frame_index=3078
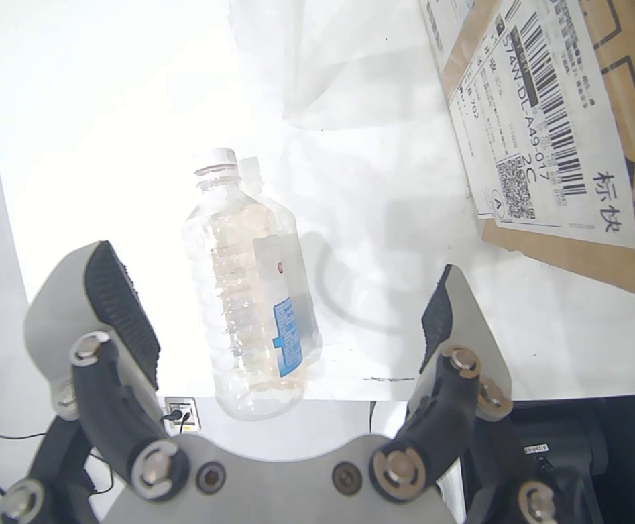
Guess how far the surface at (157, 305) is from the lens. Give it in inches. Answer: 9.9 in
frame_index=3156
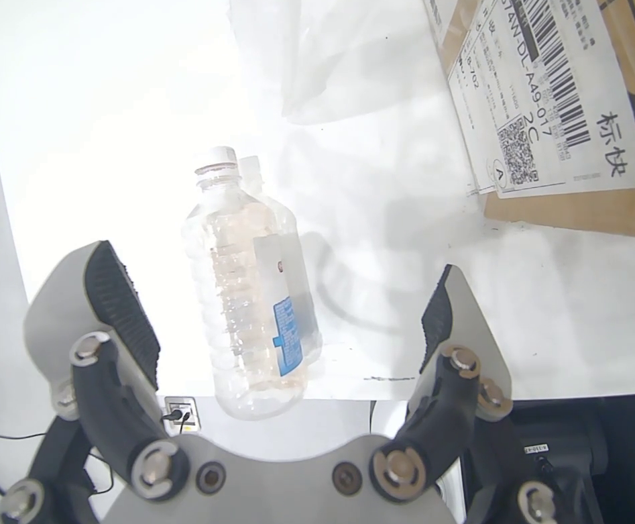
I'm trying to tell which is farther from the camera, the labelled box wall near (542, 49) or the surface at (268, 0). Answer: The surface at (268, 0)
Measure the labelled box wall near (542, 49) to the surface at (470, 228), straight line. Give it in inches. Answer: 5.0 in
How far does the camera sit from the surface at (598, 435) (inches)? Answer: 22.6 in
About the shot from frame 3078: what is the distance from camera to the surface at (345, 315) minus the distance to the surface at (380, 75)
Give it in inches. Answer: 1.3 in
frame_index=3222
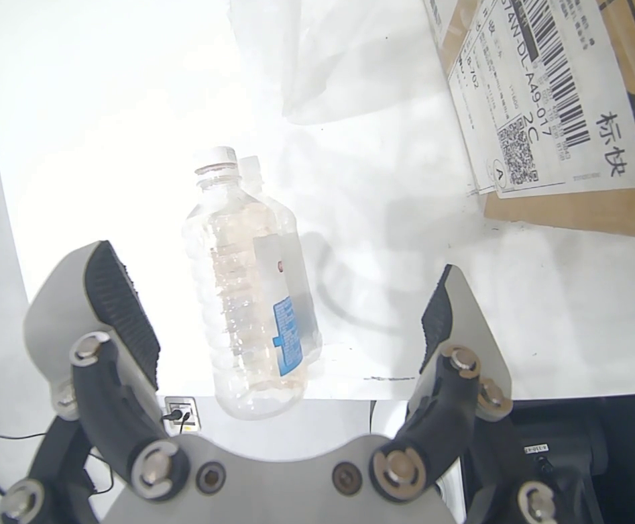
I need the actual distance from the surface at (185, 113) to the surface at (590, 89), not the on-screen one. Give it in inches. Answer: 8.9 in
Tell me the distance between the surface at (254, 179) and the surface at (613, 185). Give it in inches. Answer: 7.4 in
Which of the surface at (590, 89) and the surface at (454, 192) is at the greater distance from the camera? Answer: The surface at (454, 192)
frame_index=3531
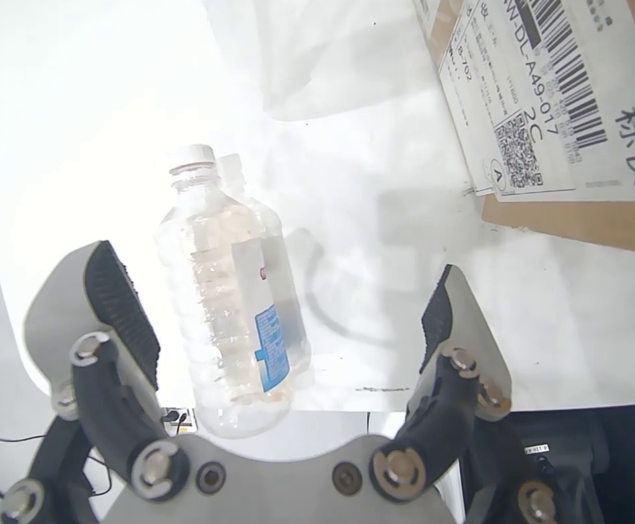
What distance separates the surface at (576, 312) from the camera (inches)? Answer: 8.0 in
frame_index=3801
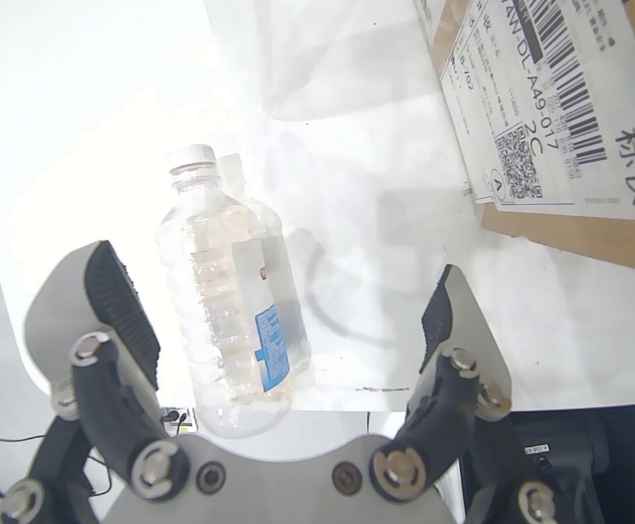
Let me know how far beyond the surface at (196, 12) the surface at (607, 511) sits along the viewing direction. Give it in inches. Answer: 13.5 in
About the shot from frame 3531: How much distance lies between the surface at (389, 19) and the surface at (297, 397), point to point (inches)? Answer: 10.4 in
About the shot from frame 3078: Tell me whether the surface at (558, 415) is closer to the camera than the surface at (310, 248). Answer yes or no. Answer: No
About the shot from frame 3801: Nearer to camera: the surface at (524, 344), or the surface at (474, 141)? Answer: The surface at (474, 141)
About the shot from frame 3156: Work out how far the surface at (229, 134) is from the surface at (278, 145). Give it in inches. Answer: 1.5 in
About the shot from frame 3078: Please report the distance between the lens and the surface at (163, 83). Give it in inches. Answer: 8.6 in
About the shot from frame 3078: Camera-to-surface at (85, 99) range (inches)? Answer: 9.1 in
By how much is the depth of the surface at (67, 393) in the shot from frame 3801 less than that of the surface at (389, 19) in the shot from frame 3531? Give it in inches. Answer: 4.8 in
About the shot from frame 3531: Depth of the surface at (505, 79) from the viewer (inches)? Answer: 4.5 in
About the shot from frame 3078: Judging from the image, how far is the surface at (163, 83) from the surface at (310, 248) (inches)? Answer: 6.4 in
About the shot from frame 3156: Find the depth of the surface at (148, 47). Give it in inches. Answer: 8.5 in
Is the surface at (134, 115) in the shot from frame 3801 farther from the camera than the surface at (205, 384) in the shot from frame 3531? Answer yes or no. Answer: Yes
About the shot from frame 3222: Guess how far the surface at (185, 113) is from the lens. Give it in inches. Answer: 8.7 in
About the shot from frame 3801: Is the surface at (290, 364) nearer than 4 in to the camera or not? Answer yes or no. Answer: No
